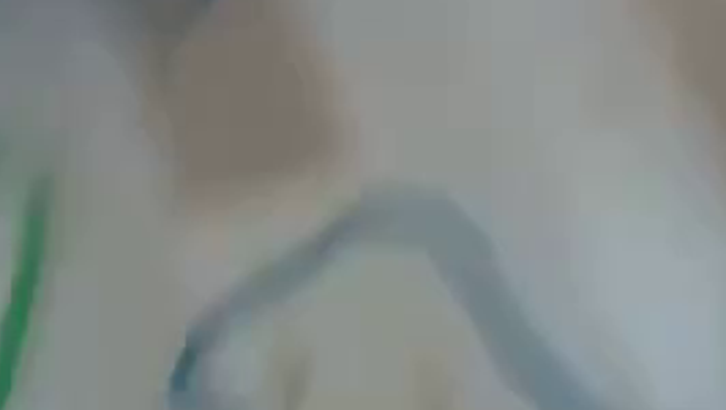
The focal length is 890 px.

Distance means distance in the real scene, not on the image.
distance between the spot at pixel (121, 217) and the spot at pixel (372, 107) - 6.9 cm
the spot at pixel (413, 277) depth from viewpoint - 22.6 cm
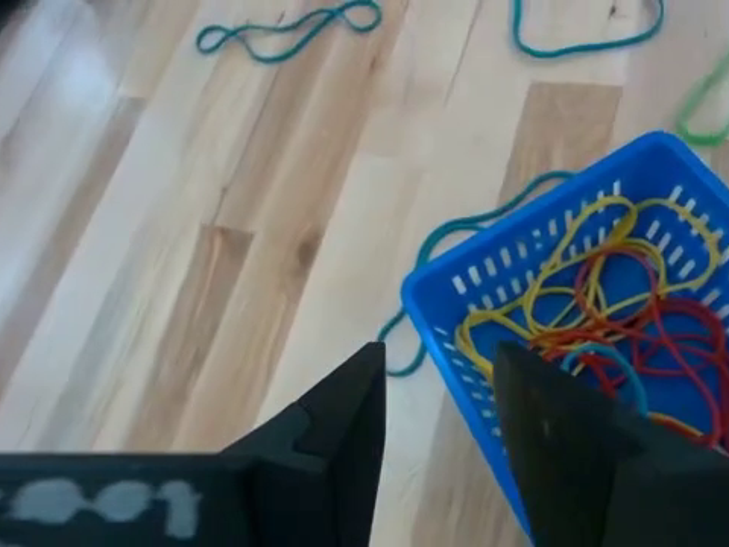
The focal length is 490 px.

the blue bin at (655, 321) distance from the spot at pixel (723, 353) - 2.7 cm
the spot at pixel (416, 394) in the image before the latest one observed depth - 21.6 cm
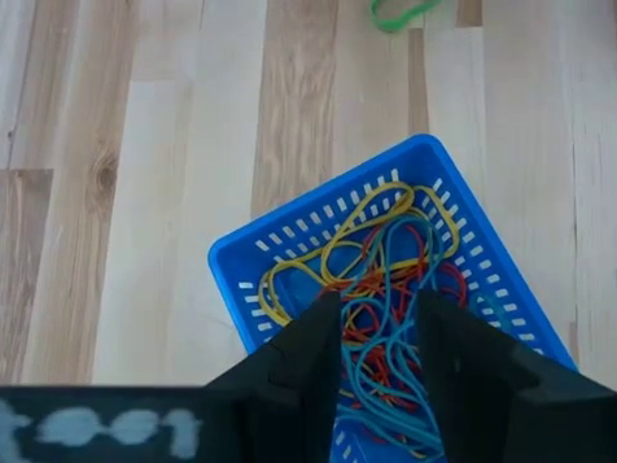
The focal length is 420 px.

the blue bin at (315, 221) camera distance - 20.1 cm
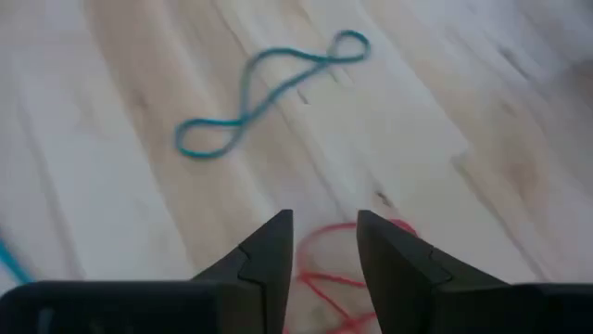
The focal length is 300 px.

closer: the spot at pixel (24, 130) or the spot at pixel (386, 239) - The spot at pixel (386, 239)
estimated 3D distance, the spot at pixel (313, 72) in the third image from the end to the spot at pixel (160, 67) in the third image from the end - 13.2 cm
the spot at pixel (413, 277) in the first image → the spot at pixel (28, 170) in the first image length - 10.0 cm
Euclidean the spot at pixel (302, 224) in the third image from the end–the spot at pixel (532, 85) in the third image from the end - 14.6 cm
